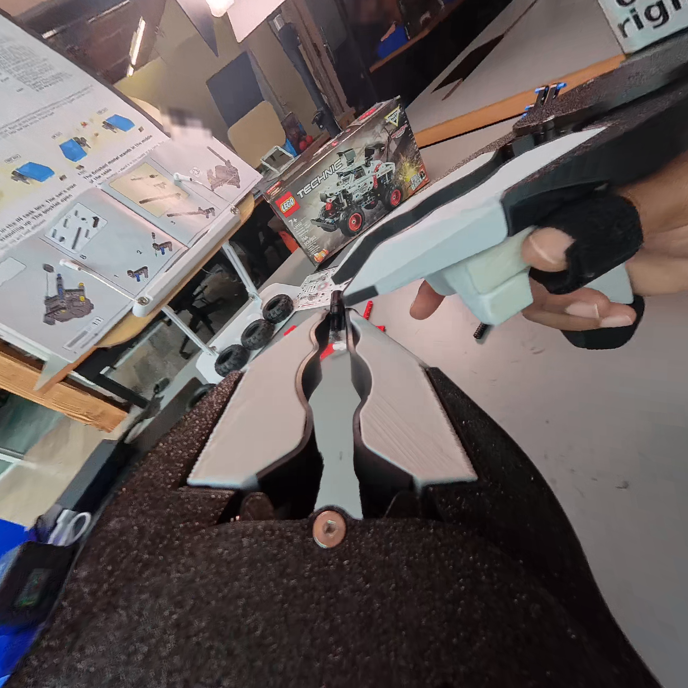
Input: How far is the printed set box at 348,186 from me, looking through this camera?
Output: 49 cm
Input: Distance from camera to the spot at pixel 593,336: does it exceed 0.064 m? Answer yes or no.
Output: yes
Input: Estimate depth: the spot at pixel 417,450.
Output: 7 cm
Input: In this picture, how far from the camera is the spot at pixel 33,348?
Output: 200 cm
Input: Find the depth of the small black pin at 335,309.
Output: 14 cm
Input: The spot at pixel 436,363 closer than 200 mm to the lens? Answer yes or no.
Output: no
